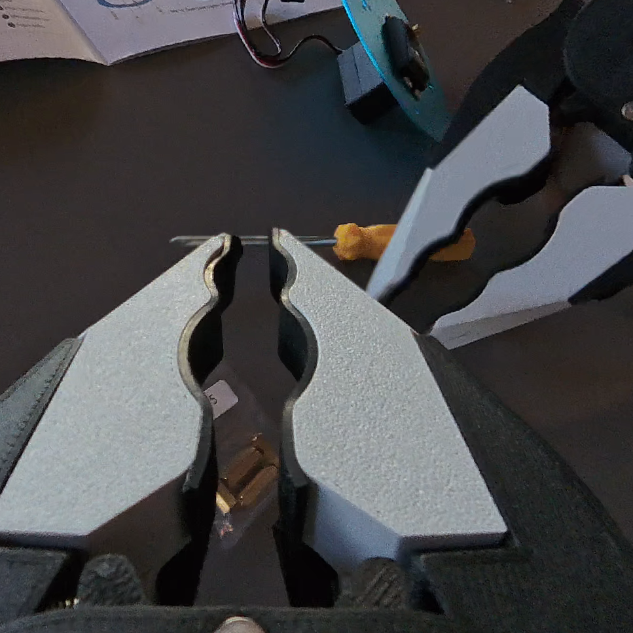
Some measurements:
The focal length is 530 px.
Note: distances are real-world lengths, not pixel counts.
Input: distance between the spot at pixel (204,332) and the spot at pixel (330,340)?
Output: 24 mm
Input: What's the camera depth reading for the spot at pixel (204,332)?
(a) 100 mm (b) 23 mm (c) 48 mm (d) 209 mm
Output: a
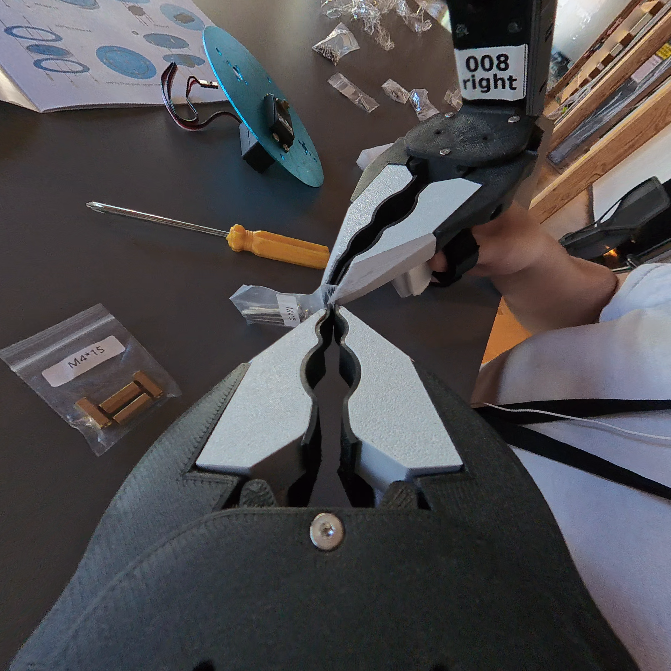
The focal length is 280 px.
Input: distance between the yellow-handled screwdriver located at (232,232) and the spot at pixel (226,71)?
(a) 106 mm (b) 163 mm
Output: a
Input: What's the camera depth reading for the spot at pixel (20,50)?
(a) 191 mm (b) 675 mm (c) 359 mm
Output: a
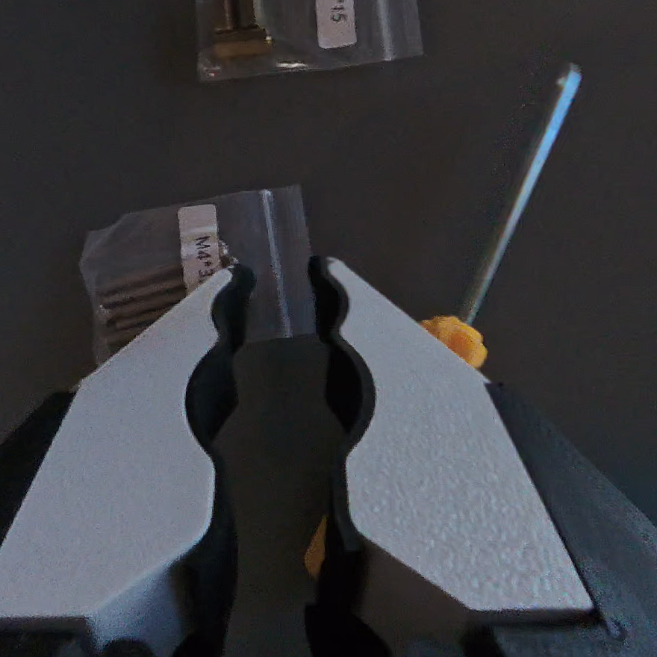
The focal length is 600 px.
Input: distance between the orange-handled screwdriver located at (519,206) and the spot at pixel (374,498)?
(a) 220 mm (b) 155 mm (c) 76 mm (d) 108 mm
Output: d
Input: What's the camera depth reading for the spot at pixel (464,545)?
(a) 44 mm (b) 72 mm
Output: b
